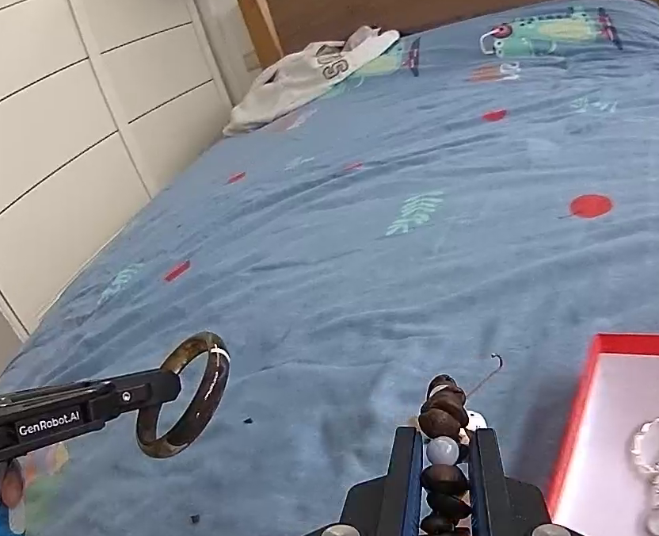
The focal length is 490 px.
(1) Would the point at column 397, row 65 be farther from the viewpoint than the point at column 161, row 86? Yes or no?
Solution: No
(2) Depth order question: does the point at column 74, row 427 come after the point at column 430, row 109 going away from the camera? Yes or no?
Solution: No
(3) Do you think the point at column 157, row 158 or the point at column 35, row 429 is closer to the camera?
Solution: The point at column 35, row 429 is closer.
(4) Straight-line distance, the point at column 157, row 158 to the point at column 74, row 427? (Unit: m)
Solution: That's roughly 1.757 meters.
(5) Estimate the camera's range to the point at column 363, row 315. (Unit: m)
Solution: About 0.422 meters.
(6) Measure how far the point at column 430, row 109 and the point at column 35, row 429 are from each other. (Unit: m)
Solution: It's about 0.908 meters.
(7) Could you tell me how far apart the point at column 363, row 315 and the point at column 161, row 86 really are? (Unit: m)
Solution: Estimated: 1.765 meters.
